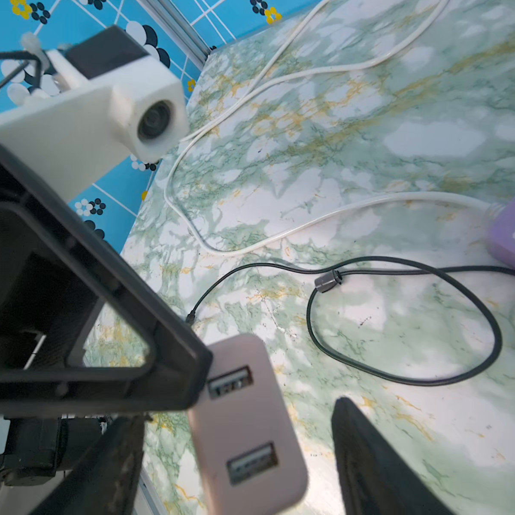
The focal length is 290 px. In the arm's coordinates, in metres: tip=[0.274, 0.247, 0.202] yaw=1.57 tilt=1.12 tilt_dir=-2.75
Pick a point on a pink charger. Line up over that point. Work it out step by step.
Pink charger: pixel (247, 451)
Going straight down, the gripper lands at: (232, 416)
Error right in the image: about 0.018 m
Error up in the image: about -0.008 m
Image right, in the arm's axes = (cos(yaw), sin(yaw)) = (cos(1.57), sin(1.57)) = (0.001, 1.000)
Image up, in the arm's axes = (-sin(yaw), cos(yaw)) = (-1.000, 0.001)
Move = error right * image right + error up * image up = 0.018 * (0.001, 1.000) + (-0.008) * (-1.000, 0.001) = (0.008, 0.018) m
Goal = tip + move = (0.274, 0.247) + (0.008, 0.018) = (0.282, 0.265) m
Distance to move = sqrt(0.008^2 + 0.018^2) = 0.01970 m
Lined up before moving (within 0.02 m)? 0.01970 < 0.02, so yes
